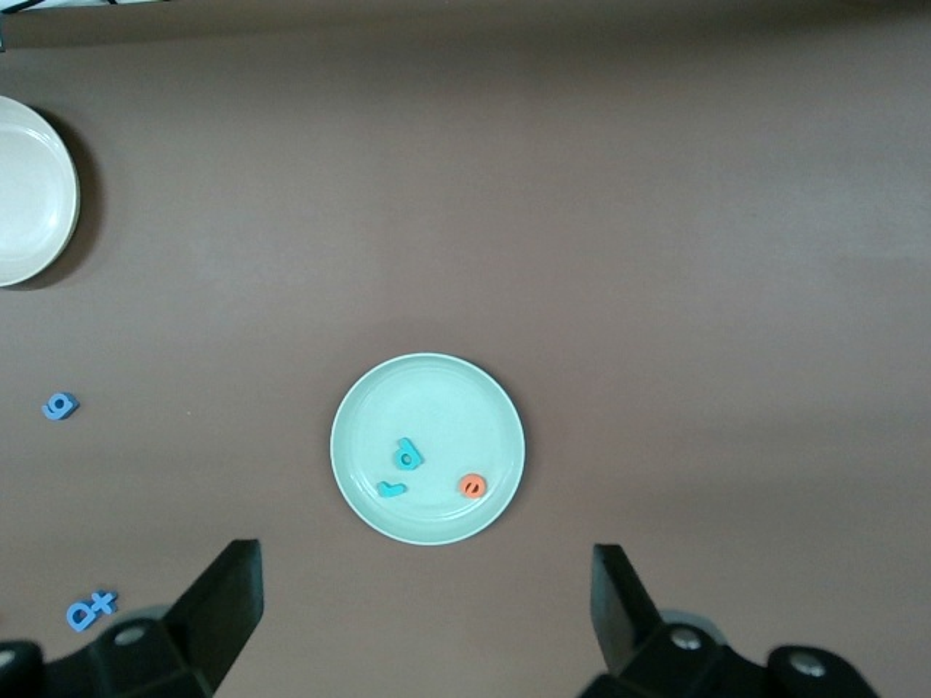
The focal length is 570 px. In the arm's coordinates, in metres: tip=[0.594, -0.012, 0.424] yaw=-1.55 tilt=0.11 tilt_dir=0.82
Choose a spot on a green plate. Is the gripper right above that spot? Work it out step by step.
Green plate: at (434, 407)
Spot straight below the gripper: (486, 393)
Offset right in the image ≈ -0.055 m
Offset up in the image ≈ -0.016 m
Image right, in the arm's axes = (cos(yaw), sin(yaw)) = (cos(-1.55), sin(-1.55)) = (0.021, -1.000)
Image up, in the arm's axes = (-sin(yaw), cos(yaw)) = (1.000, 0.021)
Move = offset right * image right + offset up * image up = -0.055 * (0.021, -1.000) + (-0.016) * (1.000, 0.021) = (-0.017, 0.055) m
Goal = tip + move = (0.594, -0.012) + (-0.017, 0.055) = (0.577, 0.043) m
Distance to move = sqrt((-0.017)^2 + 0.055^2) = 0.058 m
Lined up (within 0.02 m)? 0.058 >= 0.02, so no
